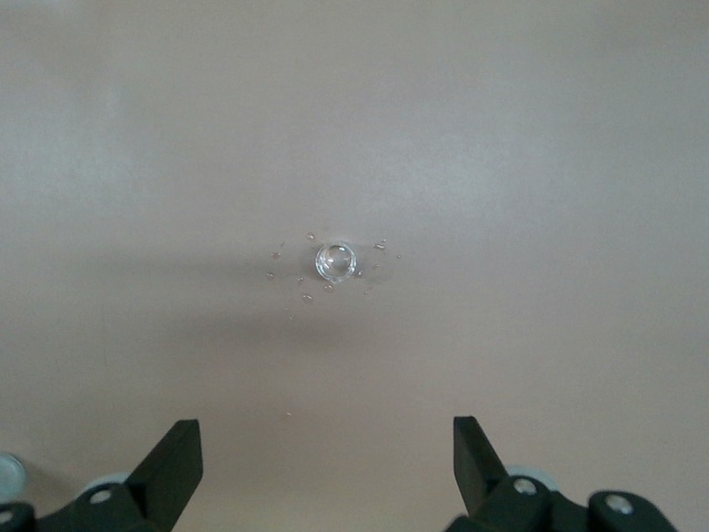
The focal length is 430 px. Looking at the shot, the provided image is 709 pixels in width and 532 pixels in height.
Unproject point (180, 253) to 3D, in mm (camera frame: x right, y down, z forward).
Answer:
(-253, -21, 612)

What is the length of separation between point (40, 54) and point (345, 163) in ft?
1.447

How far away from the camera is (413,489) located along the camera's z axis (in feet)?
2.138

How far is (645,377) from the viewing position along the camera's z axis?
2.040ft

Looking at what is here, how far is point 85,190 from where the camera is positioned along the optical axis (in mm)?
603

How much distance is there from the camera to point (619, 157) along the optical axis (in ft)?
1.916

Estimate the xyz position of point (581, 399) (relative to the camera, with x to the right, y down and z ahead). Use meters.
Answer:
(0.331, 0.195, 0.628)

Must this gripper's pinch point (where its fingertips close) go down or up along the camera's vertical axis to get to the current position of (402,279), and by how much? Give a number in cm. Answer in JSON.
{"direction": "up", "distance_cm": 4.3}

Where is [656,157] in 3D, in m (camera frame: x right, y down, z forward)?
(0.411, -0.151, 0.583)

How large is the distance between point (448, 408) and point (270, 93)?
514 mm

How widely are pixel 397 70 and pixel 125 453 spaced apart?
69.2 cm

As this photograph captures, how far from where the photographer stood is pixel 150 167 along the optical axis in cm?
59.7

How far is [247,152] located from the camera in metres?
0.591

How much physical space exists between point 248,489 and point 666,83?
0.834 metres

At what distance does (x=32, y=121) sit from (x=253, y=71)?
31.8cm

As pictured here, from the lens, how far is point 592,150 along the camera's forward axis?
1.914ft

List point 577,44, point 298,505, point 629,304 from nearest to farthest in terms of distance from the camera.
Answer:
point 577,44 < point 629,304 < point 298,505

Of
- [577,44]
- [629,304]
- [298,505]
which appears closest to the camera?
[577,44]

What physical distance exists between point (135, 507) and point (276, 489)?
62.5 centimetres

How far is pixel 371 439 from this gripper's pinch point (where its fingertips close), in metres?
0.519

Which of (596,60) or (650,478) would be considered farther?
(650,478)

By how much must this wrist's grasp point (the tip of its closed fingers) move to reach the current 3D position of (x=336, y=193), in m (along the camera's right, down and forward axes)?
(-0.018, -0.163, 0.433)

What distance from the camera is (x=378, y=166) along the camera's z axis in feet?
1.939

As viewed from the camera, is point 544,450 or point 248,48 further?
point 544,450

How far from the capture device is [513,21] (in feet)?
1.850

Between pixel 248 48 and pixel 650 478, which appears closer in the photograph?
pixel 248 48

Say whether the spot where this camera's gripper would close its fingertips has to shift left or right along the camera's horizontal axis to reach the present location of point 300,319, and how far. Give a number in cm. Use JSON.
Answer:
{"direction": "left", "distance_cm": 7.0}
